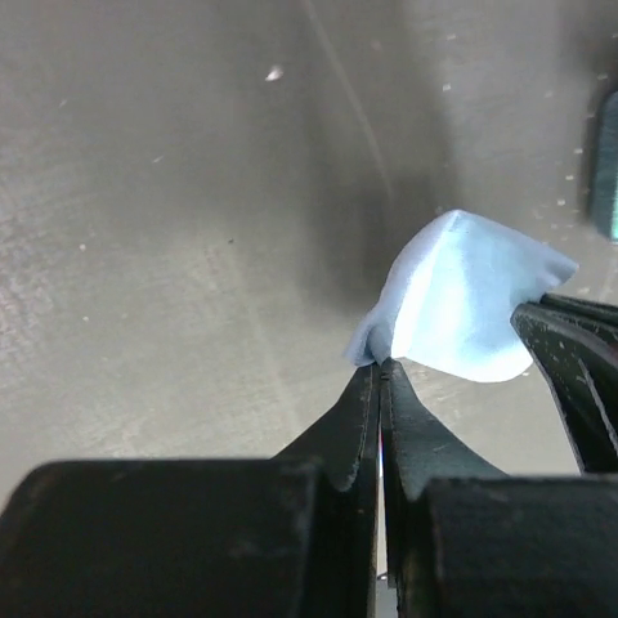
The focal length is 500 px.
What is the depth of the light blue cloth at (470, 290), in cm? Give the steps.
True size ≈ 6.0 cm
Opposite edges: (434, 367), (502, 225)
Size in pixels = √((502 − 434)² + (367 − 225)²) = 157 px
Depth = focal length × true size ÷ size in pixels = 500 × 6.0 ÷ 157 = 19.1 cm
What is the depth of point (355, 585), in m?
0.067
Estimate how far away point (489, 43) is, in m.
0.182
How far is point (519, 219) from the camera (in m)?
0.229
